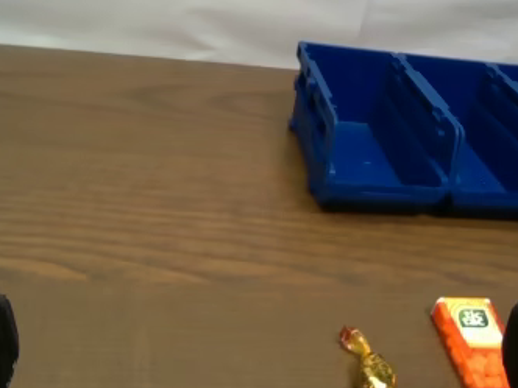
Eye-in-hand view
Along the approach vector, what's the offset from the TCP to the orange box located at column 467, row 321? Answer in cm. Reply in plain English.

The forward distance from the fingertips along the gripper's axis to the orange box located at column 467, row 321 is 16.2 centimetres.

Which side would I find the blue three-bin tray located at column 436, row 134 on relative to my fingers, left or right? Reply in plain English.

Relative to the end effector, the blue three-bin tray located at column 436, row 134 falls on the right.

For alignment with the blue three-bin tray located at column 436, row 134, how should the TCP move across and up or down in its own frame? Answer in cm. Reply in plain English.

The sideways and vertical offset from the gripper's axis to the blue three-bin tray located at column 436, row 134 is 12.8 centimetres right and 9.7 centimetres down.

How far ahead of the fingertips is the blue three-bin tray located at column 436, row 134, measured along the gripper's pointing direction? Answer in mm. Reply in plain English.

The forward distance from the fingertips along the gripper's axis to the blue three-bin tray located at column 436, row 134 is 298 millimetres.

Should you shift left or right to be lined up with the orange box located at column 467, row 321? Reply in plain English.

To bring the tool in line with the orange box located at column 467, row 321, nudge it right.

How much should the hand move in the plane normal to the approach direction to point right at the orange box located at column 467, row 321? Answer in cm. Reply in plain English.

The sideways and vertical offset from the gripper's axis to the orange box located at column 467, row 321 is 12.2 centimetres right and 15.8 centimetres down.

